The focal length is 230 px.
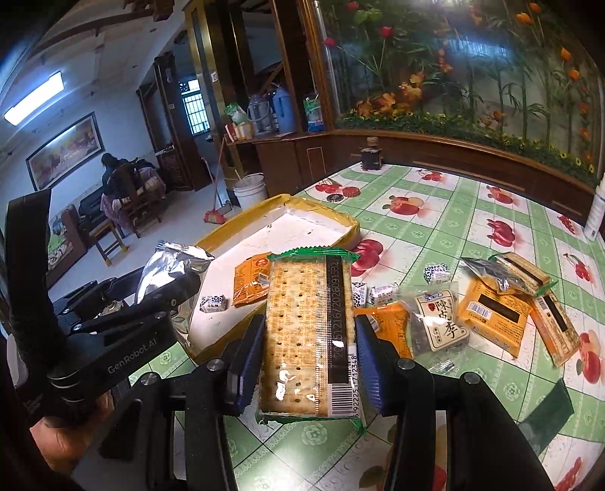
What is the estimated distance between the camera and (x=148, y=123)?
3108mm

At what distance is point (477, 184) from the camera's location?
458mm

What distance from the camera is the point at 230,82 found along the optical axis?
1582 millimetres

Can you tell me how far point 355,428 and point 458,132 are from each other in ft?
4.41

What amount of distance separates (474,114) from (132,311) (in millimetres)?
1418

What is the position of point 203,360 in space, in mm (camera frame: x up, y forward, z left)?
(-106, 211, 110)

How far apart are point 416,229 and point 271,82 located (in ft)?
6.35

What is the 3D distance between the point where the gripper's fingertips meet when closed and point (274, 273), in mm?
35

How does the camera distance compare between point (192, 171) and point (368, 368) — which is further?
point (192, 171)

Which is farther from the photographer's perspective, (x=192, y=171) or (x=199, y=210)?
(x=192, y=171)

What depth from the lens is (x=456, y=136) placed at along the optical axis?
92.1 centimetres

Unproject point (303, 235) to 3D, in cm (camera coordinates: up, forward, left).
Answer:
(4.3, 39.6, 0.8)

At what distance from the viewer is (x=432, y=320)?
0.624 feet

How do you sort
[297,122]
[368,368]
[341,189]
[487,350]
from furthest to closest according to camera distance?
[297,122] > [341,189] > [487,350] > [368,368]

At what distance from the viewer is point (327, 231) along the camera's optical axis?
1.281 feet

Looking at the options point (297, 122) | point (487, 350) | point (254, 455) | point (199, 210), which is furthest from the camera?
point (199, 210)

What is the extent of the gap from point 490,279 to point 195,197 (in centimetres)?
362.1

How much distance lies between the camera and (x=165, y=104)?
243.1 cm

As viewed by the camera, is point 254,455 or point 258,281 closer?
point 254,455

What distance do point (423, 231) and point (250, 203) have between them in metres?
1.82

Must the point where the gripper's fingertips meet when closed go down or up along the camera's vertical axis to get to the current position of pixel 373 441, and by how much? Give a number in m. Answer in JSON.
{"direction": "down", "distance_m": 0.116}

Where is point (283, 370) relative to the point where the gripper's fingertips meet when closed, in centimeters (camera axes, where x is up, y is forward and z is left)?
(-1.3, -3.4, 1.2)

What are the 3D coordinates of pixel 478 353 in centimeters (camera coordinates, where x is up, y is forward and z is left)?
(-9.8, 18.0, -17.7)

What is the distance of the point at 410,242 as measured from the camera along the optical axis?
1.113 feet

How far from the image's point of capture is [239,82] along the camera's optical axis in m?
1.64

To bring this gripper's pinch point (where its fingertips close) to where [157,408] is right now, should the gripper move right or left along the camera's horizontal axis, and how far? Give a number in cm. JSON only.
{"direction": "left", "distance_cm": 4.8}

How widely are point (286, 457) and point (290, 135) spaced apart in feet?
5.42
